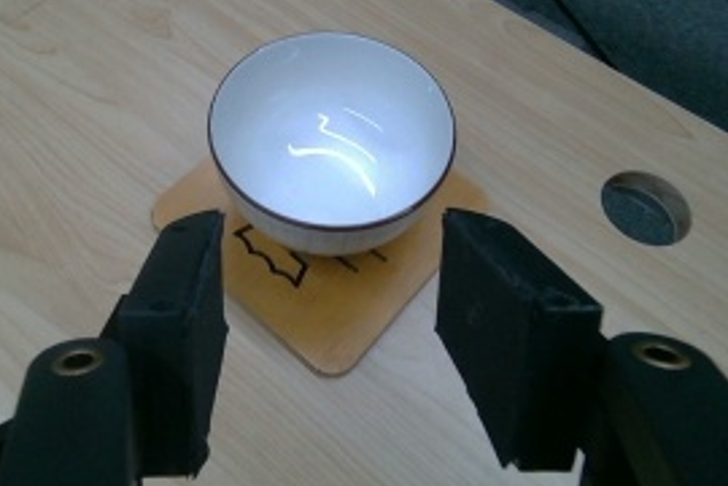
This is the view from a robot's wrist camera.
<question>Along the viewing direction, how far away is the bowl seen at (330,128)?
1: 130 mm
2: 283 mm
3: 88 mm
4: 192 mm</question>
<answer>2</answer>
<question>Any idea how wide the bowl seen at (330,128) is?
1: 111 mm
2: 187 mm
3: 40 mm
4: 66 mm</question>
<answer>1</answer>
